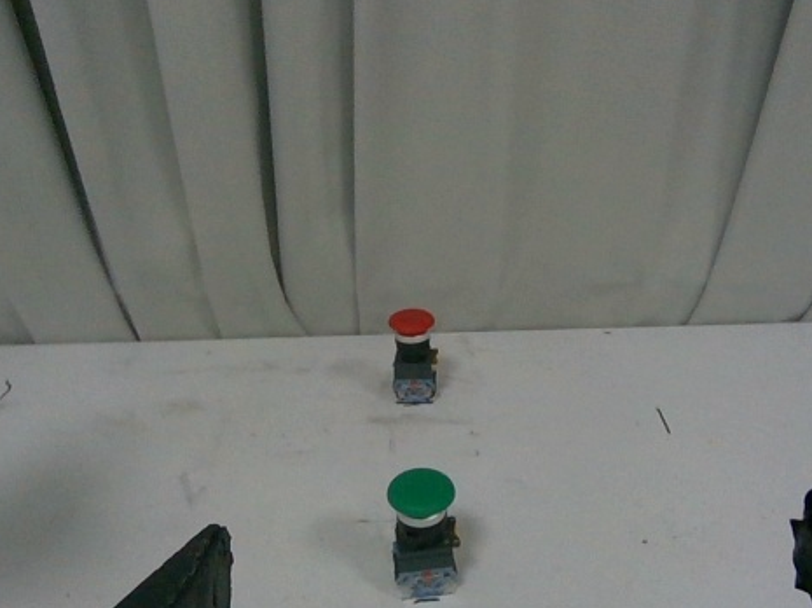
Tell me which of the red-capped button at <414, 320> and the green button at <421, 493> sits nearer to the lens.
The green button.

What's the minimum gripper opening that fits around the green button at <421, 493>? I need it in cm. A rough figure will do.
4 centimetres.

